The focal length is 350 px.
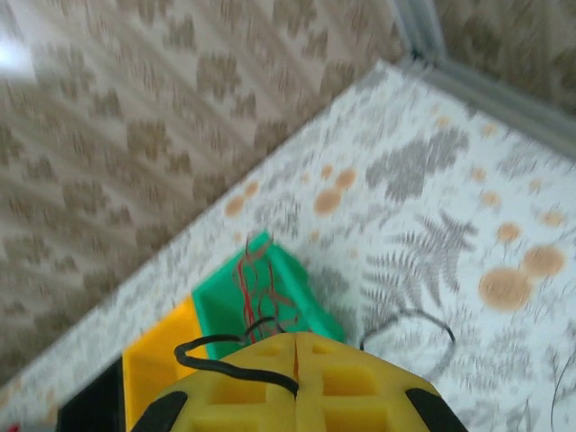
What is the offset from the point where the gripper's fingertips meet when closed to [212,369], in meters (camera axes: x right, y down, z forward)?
(-0.017, -0.004, -0.022)

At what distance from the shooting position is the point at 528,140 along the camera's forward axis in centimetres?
37.2

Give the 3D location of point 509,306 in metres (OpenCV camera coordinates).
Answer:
(0.193, 0.080, 0.305)

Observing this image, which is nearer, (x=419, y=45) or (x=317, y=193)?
(x=317, y=193)

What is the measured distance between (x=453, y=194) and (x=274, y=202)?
25.6cm

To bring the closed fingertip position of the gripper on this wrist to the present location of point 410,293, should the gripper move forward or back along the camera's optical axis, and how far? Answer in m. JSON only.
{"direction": "forward", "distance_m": 0.266}

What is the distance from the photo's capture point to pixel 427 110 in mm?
469

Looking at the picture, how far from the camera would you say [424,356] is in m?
0.323

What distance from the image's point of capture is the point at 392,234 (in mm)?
405

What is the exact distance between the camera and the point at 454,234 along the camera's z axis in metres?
0.365

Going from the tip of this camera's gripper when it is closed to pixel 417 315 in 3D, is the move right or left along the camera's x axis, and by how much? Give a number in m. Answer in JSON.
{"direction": "right", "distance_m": 0.123}

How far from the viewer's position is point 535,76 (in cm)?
41.2

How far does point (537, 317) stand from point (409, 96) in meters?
0.330

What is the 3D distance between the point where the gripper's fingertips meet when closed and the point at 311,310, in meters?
0.235

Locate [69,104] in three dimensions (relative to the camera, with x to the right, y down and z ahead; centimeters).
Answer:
(-29.4, -14.7, 46.2)

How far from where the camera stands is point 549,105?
0.425 meters

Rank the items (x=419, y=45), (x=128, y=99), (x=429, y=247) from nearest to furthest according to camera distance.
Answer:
(x=429, y=247), (x=128, y=99), (x=419, y=45)

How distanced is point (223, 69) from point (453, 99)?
31.7cm

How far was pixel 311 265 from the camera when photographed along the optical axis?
1.463 ft

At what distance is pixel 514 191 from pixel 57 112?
55.9 cm

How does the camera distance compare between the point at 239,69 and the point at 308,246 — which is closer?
the point at 308,246

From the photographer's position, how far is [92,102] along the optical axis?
469mm

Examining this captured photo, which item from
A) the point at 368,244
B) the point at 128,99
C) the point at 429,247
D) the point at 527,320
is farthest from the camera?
the point at 128,99

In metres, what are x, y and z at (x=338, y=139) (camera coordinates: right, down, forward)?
(0.073, -0.117, 0.536)

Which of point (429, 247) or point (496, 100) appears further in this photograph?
point (496, 100)

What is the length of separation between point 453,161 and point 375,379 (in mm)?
394

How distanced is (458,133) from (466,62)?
17.5cm
